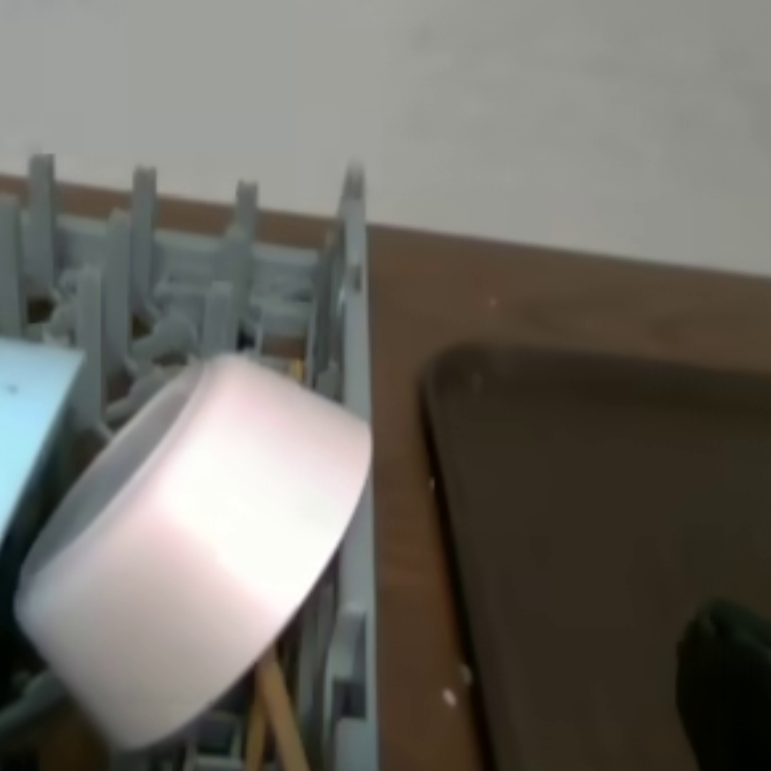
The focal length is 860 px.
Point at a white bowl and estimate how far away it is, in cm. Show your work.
Pixel: (186, 541)
Endpoints: (73, 692), (305, 393)
Apparent size = sqrt((305 - 73)**2 + (692 - 393)**2) = 378 px
Physical size ~ 9.9 cm
Depth = focal length * physical size / apparent size = 860 * 9.9 / 378 = 22.5 cm
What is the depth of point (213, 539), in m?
0.21
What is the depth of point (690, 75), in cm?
57.8
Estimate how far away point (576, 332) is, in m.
0.55
